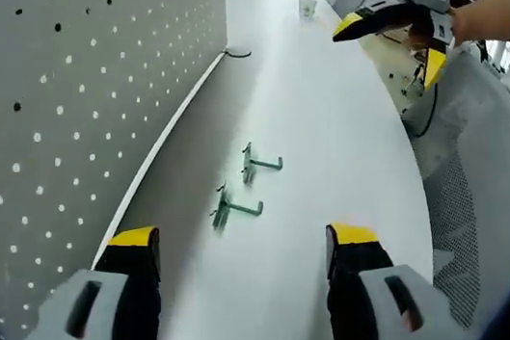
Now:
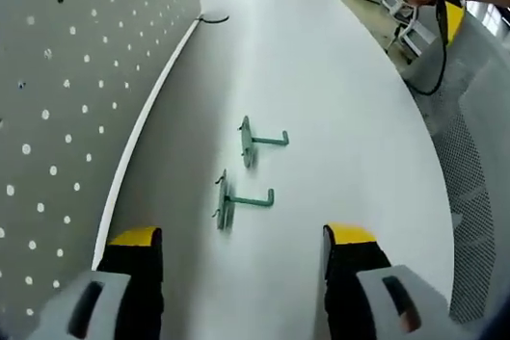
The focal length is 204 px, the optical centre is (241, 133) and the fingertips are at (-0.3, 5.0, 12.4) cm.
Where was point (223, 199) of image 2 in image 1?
[221, 203]
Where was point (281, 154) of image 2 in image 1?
[275, 176]
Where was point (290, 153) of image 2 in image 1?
[284, 176]
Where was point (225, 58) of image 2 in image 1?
[242, 91]
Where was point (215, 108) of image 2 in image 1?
[226, 133]
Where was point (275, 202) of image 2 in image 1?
[263, 212]
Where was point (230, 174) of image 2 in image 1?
[230, 186]
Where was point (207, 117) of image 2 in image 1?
[218, 140]
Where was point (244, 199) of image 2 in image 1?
[238, 206]
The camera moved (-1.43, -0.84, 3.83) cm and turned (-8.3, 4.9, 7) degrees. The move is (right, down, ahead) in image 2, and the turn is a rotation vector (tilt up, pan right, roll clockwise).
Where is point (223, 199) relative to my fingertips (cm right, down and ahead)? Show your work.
Match in image 1: (221, 203)
Lens distortion: small
Without the rotation = (221, 203) rotated by (8.3, -4.9, -7) degrees = (211, 175)
Shift in y = 175 − 199 = -24 px
Pixels from centre = 175 − 133 = 42 px
Depth = (focal length × move down − pixels from centre × move ahead) ÷ shift = (204 × (-0.84) − 42 × 3.83) ÷ (-24) = (-171.36 − 160.86) ÷ (-24) = -332.22 ÷ (-24) = 13.8 cm
Right of the camera = (x − centre x) × depth ÷ focal length = (223 − 241) × 13.8 ÷ 204 = -1.2 cm
Down from the camera = (y − centre y) × depth ÷ focal length = (199 − 133) × 13.8 ÷ 204 = 4.5 cm
From the fingertips = (right, down, depth) − fingertips = (-1.2, 4.5, 13.8) − (-0.3, 5.0, 12.4) = (-0.9, -0.5, 1.4) cm
Between the fingers? maybe
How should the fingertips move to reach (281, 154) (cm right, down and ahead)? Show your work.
Match in image 1: (275, 176)
Lens distortion: small
Without the rotation = (275, 176) rotated by (8.3, -4.9, -7) degrees = (260, 142)
Shift in x = 260 − 281 = -21 px
Pixels from centre = 260 − 241 = 19 px
Depth = (focal length × move right − pixels from centre × move ahead) ÷ shift = (204 × (-1.43) − 19 × 3.83) ÷ (-21) = (-291.72 − 72.77) ÷ (-21) = -364.49 ÷ (-21) = 17.4 cm
Right of the camera = (x − centre x) × depth ÷ focal length = (281 − 241) × 17.4 ÷ 204 = 3.4 cm
Down from the camera = (y − centre y) × depth ÷ focal length = (154 − 133) × 17.4 ÷ 204 = 1.8 cm
From the fingertips = (right, down, depth) − fingertips = (3.4, 1.8, 17.4) − (-0.3, 5.0, 12.4) = (3.7, -3.2, 5.0) cm
Between the fingers? no
